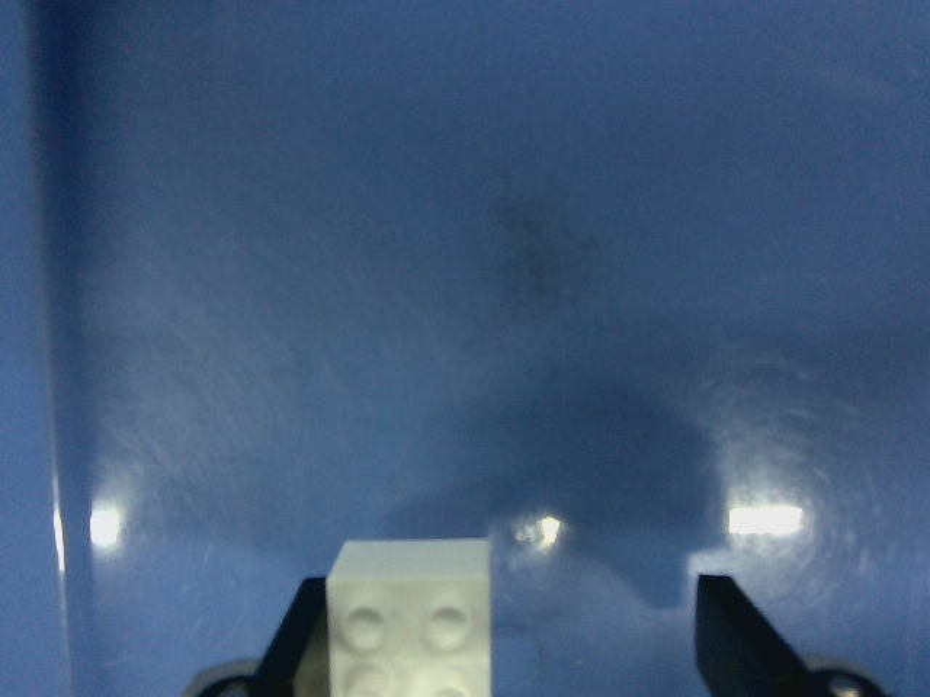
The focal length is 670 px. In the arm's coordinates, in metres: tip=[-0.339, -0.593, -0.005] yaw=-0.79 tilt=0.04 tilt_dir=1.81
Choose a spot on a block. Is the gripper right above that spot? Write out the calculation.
Block: pixel (409, 601)
Going straight down, the gripper lands at: (520, 590)
Offset right in the image ≈ -0.023 m
Offset up in the image ≈ 0.011 m
Image right, in the arm's axes = (cos(yaw), sin(yaw)) = (cos(-0.79), sin(-0.79)) = (0.704, -0.710)
Image up, in the arm's axes = (-sin(yaw), cos(yaw)) = (0.710, 0.704)
Move = offset right * image right + offset up * image up = -0.023 * (0.704, -0.710) + 0.011 * (0.710, 0.704) = (-0.008, 0.024) m
Target = tip + move = (-0.339, -0.593) + (-0.008, 0.024) = (-0.347, -0.569) m
Length of the move = sqrt((-0.008)^2 + 0.024^2) = 0.025 m
Lined up (within 0.02 m)? 0.025 >= 0.02, so no
